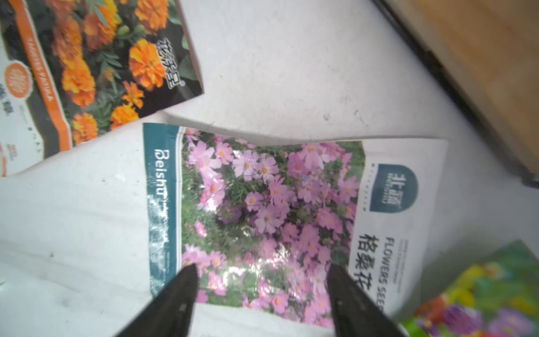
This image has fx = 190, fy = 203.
The distance from the camera to the zinnia seed bag at column 259, row 213 is 0.11 metres.
Seen from the hand camera, aiming at the zinnia seed bag at column 259, row 213 calls for a shift up.
